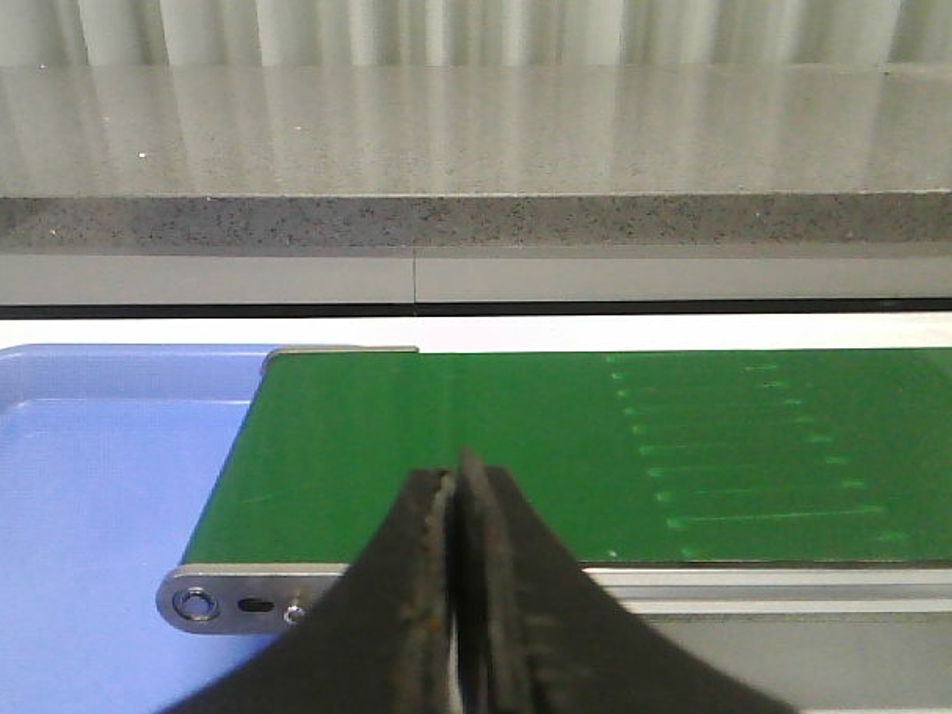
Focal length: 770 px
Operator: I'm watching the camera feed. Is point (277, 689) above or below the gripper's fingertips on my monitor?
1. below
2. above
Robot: 1
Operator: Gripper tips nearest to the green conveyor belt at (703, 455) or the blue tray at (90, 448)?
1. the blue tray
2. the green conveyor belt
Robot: 2
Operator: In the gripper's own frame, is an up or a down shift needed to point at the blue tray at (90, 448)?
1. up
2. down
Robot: 2
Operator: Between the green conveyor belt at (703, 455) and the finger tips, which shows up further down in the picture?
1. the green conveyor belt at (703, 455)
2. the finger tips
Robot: 2
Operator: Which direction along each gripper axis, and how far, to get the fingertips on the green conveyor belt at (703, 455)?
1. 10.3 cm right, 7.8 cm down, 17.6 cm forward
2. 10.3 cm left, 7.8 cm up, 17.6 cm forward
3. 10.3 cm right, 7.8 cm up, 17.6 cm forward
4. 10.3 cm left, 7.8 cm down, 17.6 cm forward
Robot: 1
